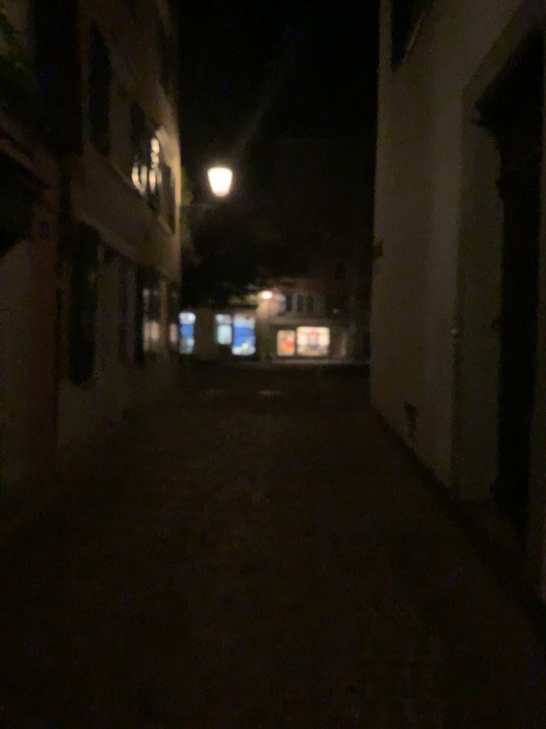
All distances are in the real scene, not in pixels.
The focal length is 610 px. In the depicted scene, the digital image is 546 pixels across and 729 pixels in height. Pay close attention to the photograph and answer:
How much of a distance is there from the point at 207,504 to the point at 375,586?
70.0 inches

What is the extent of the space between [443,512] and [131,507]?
7.84 ft

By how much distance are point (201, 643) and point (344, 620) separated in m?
0.71

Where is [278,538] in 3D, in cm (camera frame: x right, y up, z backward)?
(5, -123, -416)

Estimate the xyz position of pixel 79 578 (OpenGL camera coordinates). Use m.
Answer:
(-1.10, -1.26, -3.50)

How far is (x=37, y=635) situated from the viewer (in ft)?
9.51

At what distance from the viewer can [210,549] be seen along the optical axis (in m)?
3.97

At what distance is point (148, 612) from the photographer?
3154 mm

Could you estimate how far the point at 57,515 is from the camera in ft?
14.7

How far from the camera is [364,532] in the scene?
4.25m

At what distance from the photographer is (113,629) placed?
2975 mm

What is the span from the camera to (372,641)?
114 inches

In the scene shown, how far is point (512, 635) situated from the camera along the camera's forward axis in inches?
115

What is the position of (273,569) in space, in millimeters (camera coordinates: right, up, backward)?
(7, -1270, -3670)

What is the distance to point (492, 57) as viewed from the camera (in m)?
3.91
